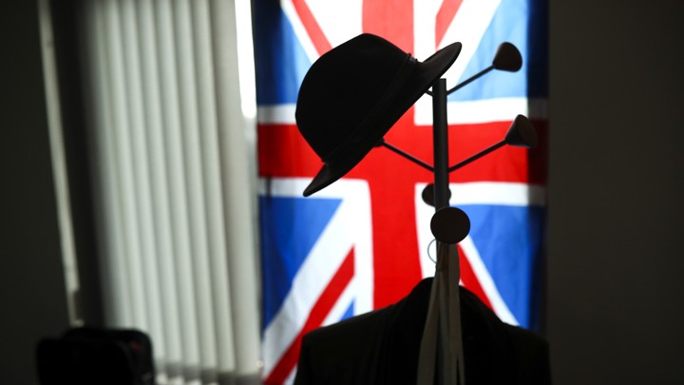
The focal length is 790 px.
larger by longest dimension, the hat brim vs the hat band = hat brim
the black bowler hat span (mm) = 291
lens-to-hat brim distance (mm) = 1034
